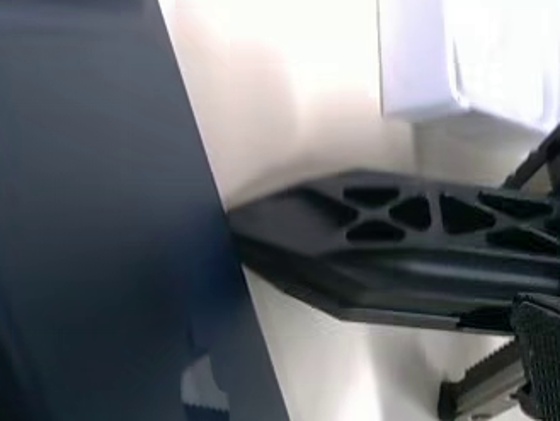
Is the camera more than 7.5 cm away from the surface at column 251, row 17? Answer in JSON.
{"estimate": true}
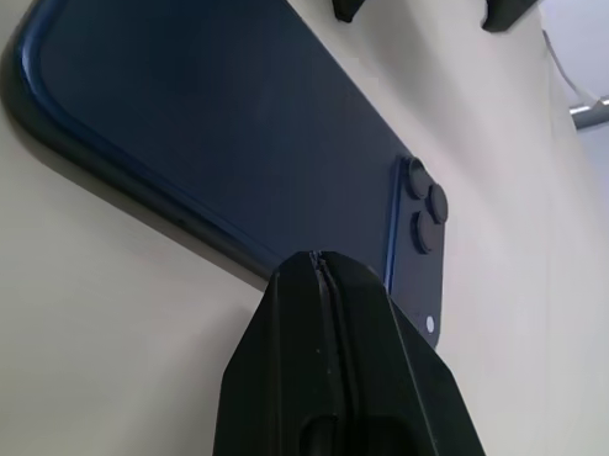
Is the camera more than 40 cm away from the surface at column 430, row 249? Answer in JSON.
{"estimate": false}
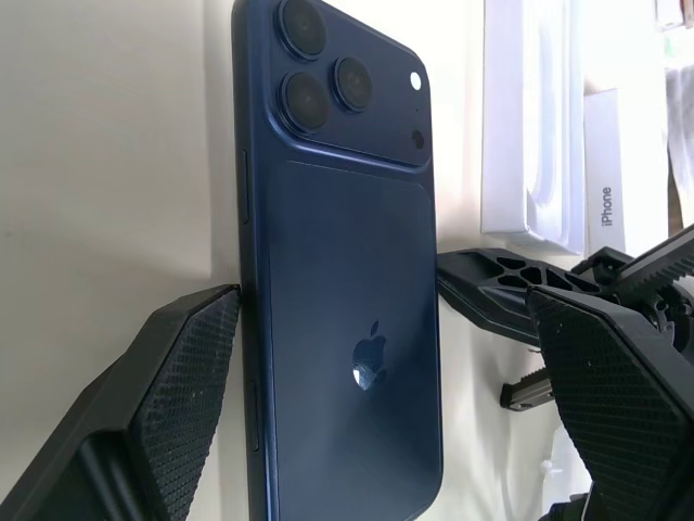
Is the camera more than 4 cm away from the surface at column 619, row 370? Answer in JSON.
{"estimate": true}
